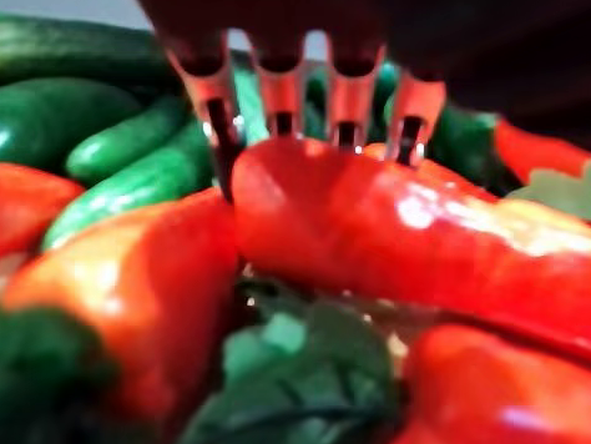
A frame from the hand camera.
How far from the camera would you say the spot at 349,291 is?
around 10.7 cm

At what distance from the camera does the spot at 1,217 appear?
around 11.7 cm

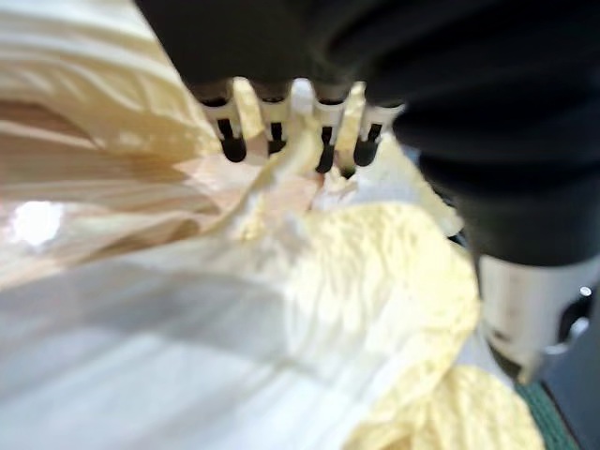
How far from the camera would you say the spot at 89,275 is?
around 16.6 cm

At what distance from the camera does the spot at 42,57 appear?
around 14.8 cm

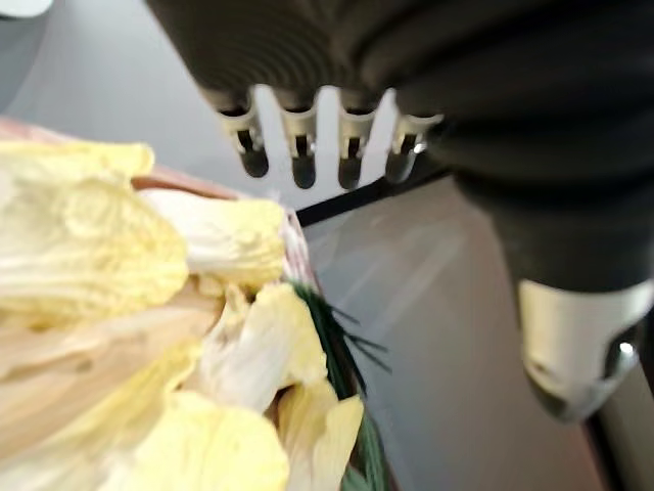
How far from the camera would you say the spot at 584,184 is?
around 6.2 cm

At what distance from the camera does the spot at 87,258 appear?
around 13.0 cm

